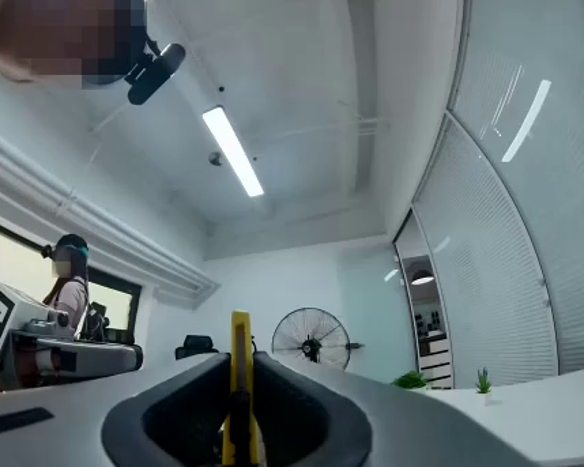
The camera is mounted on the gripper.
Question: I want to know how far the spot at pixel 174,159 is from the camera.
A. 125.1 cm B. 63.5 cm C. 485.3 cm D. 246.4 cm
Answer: D.

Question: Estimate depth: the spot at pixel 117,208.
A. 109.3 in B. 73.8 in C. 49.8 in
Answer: B.

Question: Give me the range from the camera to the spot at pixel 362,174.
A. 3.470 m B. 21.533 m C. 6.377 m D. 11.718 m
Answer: A.

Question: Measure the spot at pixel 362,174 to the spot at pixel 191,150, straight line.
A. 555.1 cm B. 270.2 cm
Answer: B.

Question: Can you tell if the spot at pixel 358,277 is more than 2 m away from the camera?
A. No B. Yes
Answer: B.

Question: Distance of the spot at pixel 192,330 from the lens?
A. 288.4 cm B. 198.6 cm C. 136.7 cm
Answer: A.

